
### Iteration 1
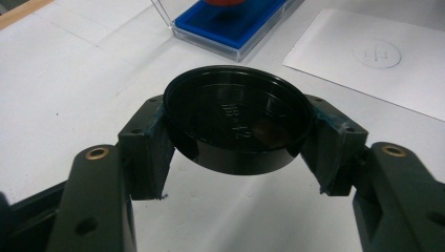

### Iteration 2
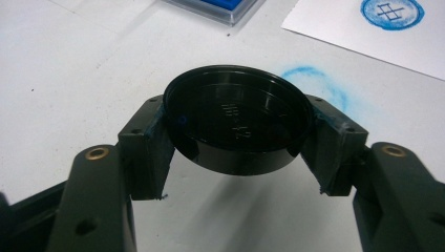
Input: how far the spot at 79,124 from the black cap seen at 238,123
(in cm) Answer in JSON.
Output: {"result_cm": 14}
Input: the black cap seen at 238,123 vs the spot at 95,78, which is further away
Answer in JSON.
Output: {"result": "spot at 95,78"}
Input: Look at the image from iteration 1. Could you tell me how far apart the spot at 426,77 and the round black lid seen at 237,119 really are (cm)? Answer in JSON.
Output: {"result_cm": 19}
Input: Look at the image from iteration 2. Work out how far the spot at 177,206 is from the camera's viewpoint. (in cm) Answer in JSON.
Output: {"result_cm": 13}
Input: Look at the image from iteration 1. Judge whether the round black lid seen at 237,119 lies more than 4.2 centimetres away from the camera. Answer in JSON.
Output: {"result": true}
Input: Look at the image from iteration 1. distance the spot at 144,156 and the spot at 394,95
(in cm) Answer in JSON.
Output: {"result_cm": 19}
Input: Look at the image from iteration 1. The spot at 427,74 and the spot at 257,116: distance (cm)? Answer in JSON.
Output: {"result_cm": 19}
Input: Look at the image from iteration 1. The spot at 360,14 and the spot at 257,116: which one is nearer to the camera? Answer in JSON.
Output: {"result": "spot at 257,116"}
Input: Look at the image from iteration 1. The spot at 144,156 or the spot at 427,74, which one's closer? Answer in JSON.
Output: {"result": "spot at 144,156"}
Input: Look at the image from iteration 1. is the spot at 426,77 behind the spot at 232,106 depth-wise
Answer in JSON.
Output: {"result": true}
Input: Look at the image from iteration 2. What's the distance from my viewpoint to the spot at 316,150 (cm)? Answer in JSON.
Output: {"result_cm": 8}
